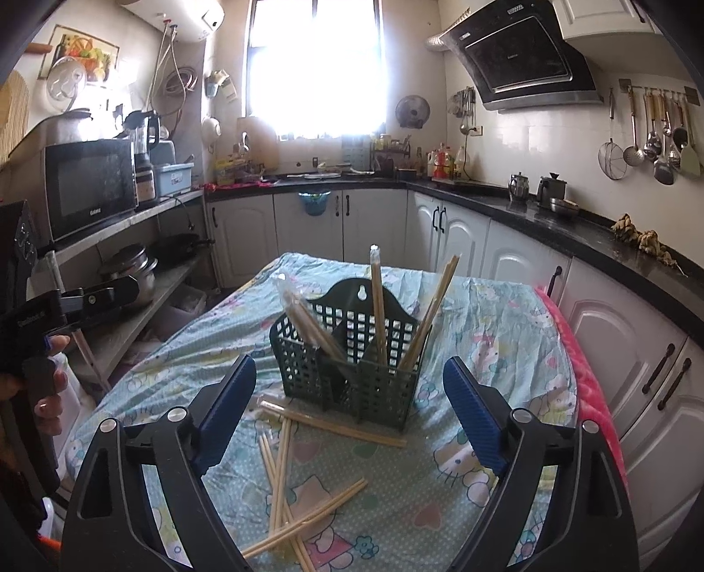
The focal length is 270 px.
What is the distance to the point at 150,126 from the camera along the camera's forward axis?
0.77 m

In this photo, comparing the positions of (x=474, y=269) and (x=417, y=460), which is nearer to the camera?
(x=417, y=460)

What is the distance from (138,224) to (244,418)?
60.20 inches

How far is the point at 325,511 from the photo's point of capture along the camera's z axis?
20.3cm

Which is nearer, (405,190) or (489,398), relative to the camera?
(489,398)

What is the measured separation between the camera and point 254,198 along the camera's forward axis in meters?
1.47

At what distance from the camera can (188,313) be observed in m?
1.10

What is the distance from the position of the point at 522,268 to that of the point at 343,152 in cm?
167.1

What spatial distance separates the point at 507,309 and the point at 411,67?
221.5 centimetres

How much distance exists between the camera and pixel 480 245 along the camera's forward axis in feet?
3.10

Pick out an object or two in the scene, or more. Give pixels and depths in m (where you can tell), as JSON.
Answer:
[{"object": "dark green utensil basket", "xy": [352, 379], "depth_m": 0.291}, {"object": "wall rail", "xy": [653, 89]}, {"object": "dark counter", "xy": [550, 220]}, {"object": "patterned cloth", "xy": [484, 317], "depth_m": 0.510}, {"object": "window", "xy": [315, 66]}]

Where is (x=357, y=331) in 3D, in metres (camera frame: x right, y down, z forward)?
(0.010, 0.055, 0.346)

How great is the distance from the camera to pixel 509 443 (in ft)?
0.20

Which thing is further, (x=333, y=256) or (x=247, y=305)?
(x=333, y=256)

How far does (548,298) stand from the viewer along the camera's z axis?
0.57m

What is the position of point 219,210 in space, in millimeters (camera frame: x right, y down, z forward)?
(-790, -478, 1458)

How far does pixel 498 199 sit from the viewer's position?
1.01 metres

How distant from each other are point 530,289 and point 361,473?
2.054ft
